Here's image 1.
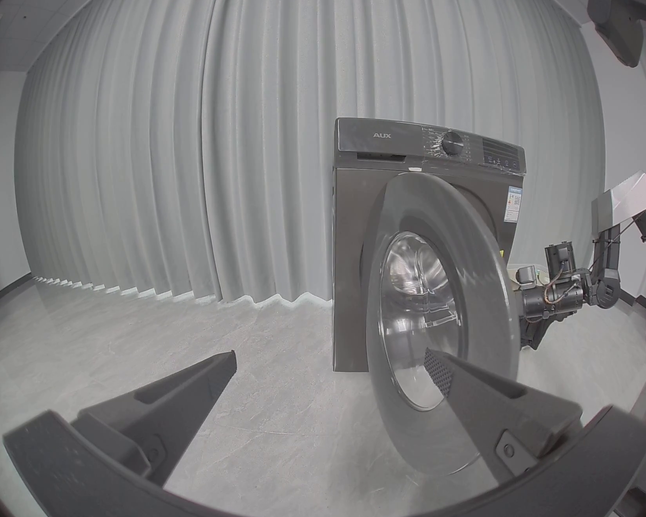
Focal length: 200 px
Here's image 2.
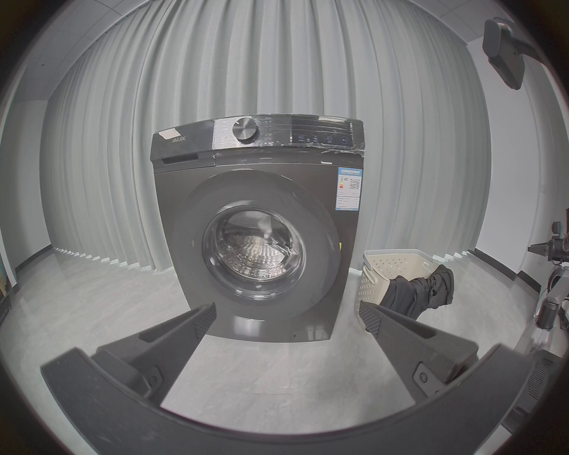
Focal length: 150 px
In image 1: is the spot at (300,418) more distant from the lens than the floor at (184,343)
no
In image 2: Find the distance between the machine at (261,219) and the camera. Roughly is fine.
41cm.
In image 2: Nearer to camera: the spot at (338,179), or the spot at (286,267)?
The spot at (338,179) is the nearer one.
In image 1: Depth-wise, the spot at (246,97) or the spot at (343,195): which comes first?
the spot at (343,195)
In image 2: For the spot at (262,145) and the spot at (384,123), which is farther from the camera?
The spot at (384,123) is the farther one.
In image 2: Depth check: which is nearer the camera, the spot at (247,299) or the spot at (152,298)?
That's the spot at (247,299).
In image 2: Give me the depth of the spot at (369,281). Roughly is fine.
That's 60cm.
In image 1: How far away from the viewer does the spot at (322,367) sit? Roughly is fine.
76cm from the camera.
